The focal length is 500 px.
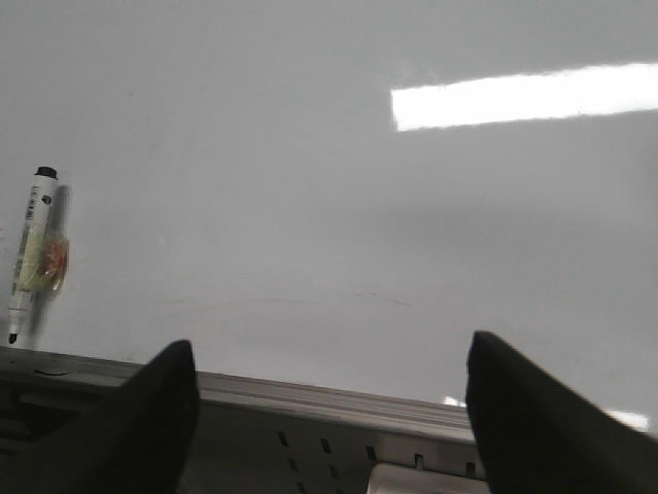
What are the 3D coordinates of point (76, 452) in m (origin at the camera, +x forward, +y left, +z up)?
(0.072, 0.035, -0.029)

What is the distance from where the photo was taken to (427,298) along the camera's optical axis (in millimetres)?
310

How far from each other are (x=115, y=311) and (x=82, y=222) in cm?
7.7

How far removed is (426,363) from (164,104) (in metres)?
0.270

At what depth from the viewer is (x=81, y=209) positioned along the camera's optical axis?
1.295ft

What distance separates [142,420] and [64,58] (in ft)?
1.399

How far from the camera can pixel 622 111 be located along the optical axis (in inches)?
11.53

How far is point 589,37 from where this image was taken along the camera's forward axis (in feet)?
0.994

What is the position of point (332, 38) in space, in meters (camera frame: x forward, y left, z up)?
(0.352, -0.002, 0.146)

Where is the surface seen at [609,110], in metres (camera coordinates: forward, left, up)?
(0.295, -0.164, 0.080)

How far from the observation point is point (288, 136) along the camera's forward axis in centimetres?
35.2

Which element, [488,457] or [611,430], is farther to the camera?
[488,457]

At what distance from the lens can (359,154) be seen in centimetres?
33.6

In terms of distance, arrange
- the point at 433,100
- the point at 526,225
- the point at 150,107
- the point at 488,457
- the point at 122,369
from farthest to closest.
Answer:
the point at 150,107
the point at 122,369
the point at 433,100
the point at 526,225
the point at 488,457

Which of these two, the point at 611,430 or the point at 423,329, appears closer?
the point at 611,430

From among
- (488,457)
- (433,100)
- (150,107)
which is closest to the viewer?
(488,457)

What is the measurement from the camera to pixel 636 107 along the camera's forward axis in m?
0.291

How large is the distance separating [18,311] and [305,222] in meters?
0.220

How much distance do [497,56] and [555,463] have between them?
0.294 meters

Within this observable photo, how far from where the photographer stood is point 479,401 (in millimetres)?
110

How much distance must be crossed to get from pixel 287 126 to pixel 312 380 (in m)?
0.174

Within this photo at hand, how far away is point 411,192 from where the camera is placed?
1.058 ft
